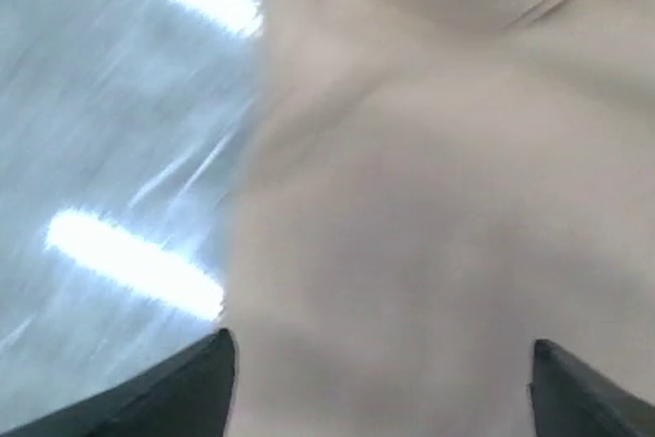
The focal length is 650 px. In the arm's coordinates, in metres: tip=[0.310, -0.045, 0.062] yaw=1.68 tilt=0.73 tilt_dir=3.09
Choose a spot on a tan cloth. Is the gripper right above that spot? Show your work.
Tan cloth: pixel (612, 120)
Spot straight below the gripper: (364, 303)
Offset right in the image ≈ 0.076 m
Offset up in the image ≈ 0.057 m
Image right, in the arm's axes = (cos(yaw), sin(yaw)) = (cos(1.68), sin(1.68)) = (-0.109, 0.994)
Image up, in the arm's axes = (-sin(yaw), cos(yaw)) = (-0.994, -0.109)
Move = offset right · image right + offset up · image up = 0.076 · (-0.109, 0.994) + 0.057 · (-0.994, -0.109) = (-0.065, 0.069) m
New position = tip + move = (0.310, -0.045) + (-0.065, 0.069) = (0.245, 0.024) m
Length of the move = √((-0.065)² + 0.069²) = 0.095 m
Lined up (within 0.02 m)? 0.095 ≥ 0.02, so no
